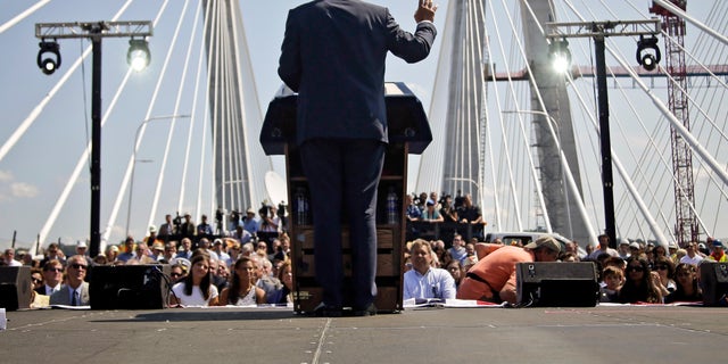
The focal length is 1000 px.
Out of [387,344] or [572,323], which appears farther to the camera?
[572,323]

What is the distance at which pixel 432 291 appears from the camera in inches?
332

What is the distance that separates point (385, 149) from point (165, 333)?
7.16 ft

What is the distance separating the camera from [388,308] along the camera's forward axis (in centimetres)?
608

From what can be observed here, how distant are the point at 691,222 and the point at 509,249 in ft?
218

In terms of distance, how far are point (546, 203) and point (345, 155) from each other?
110 ft

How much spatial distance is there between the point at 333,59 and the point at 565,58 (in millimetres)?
14766

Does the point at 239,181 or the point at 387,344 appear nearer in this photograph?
the point at 387,344

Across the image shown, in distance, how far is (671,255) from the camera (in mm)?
17969

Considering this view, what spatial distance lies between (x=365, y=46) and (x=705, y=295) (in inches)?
118

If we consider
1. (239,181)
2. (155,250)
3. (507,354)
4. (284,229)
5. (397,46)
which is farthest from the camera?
(239,181)

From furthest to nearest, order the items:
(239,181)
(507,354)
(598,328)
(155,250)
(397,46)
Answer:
(239,181) → (155,250) → (397,46) → (598,328) → (507,354)

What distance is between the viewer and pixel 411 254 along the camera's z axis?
8.70 metres

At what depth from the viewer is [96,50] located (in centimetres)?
1747

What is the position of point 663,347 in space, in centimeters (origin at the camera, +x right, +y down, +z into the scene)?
(103, 57, 344)

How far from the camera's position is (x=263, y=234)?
21172 mm

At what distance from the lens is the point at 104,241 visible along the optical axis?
21.8m

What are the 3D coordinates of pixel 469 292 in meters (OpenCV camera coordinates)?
(0.83, 0.87, 7.87)

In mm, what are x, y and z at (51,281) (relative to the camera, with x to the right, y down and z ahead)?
(-3152, 1005, 10133)

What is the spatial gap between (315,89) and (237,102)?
30.5 m

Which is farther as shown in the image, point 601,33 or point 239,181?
point 239,181

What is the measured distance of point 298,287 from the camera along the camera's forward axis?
20.0ft

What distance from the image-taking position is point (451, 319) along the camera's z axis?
5016 millimetres
